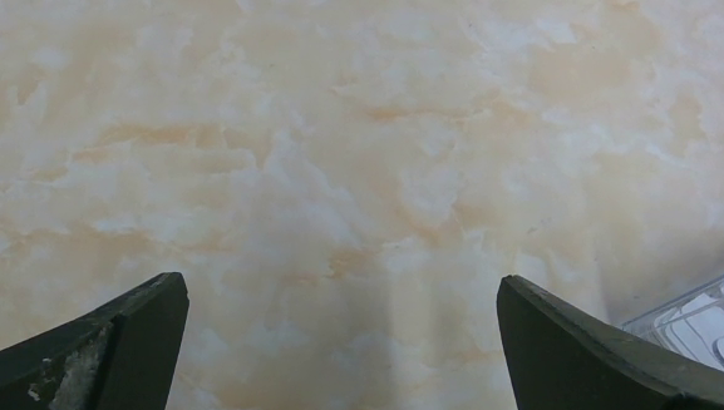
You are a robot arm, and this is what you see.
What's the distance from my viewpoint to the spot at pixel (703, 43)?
approximately 0.277 m
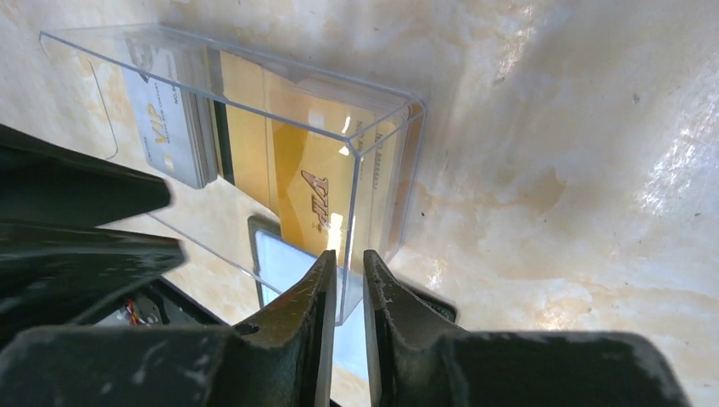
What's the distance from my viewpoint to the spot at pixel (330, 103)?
approximately 0.152 m
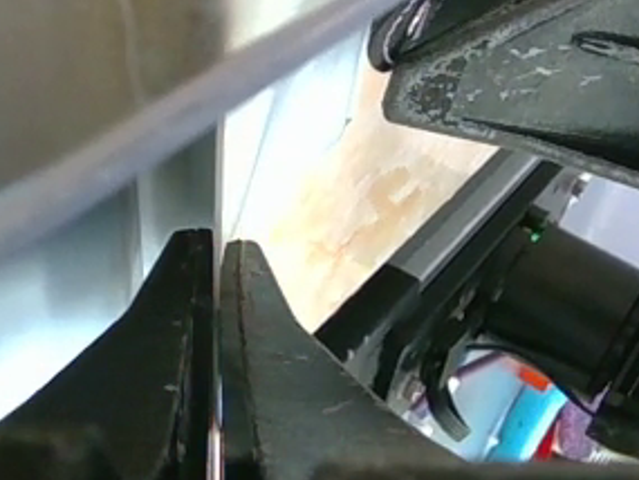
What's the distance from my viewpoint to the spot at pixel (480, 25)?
approximately 0.173 m
